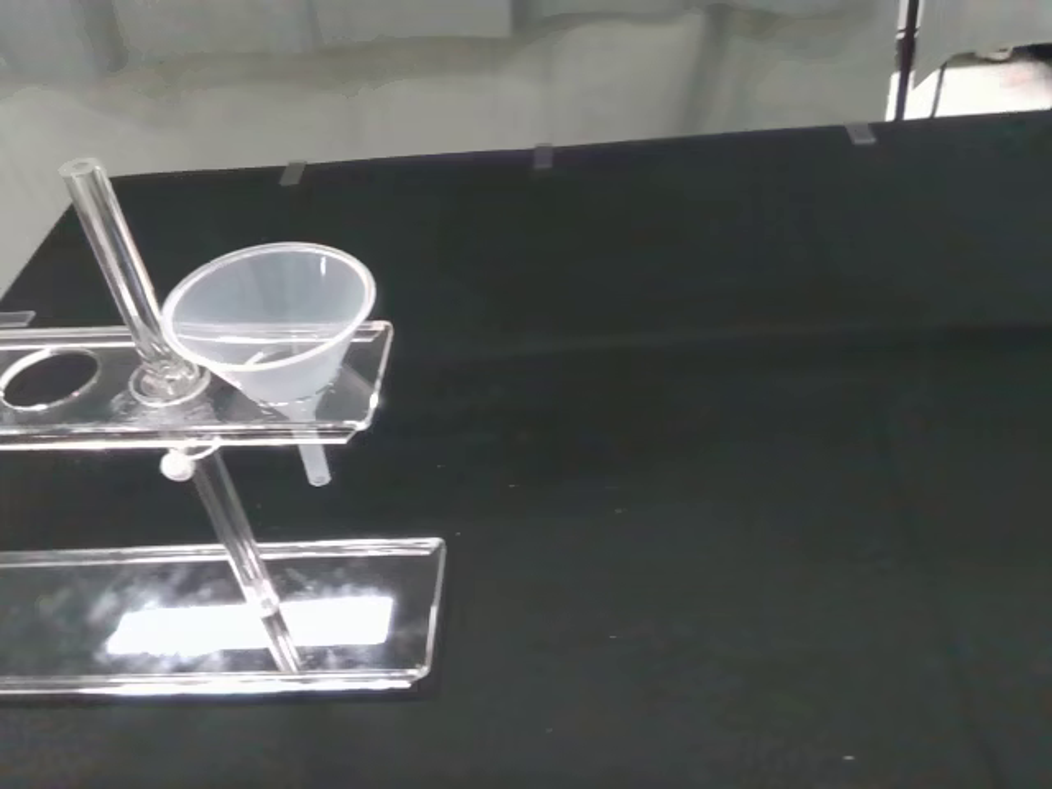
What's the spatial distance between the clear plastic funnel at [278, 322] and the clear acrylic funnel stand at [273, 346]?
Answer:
1.3 cm
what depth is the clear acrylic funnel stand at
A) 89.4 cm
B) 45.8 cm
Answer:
B)
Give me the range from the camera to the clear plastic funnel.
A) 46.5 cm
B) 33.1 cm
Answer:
A)
